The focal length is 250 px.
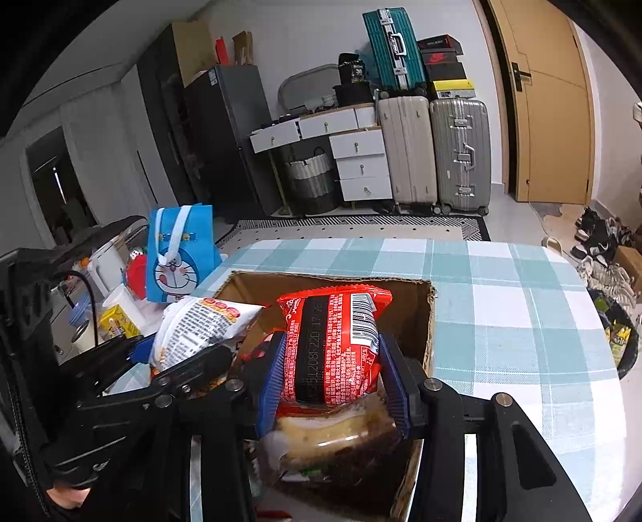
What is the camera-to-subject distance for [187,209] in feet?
1.736

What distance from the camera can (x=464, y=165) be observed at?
149.1cm

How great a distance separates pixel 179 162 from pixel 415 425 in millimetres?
3665

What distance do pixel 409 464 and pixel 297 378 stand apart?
70 mm

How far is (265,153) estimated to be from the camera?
97.28 inches

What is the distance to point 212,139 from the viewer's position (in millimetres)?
2242

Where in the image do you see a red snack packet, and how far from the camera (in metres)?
[337, 345], 0.110 metres

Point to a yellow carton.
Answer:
(119,322)

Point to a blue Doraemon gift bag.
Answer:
(178, 251)

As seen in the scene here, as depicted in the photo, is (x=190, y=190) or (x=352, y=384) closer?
(x=352, y=384)

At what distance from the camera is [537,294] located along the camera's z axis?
0.902 feet

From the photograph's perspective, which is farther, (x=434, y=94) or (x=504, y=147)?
(x=504, y=147)

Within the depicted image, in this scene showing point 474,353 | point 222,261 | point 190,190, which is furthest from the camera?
point 190,190

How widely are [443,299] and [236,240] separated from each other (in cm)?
248.0

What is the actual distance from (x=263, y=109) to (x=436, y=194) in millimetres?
2157

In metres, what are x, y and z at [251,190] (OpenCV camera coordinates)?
(-0.891, -0.965, 2.498)

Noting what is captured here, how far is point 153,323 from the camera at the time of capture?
1.933 feet

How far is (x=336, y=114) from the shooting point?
71.63 inches

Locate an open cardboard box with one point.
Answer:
(425, 318)

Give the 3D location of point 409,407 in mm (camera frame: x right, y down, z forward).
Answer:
(24, 41, 68)

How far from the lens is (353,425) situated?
4.26 inches
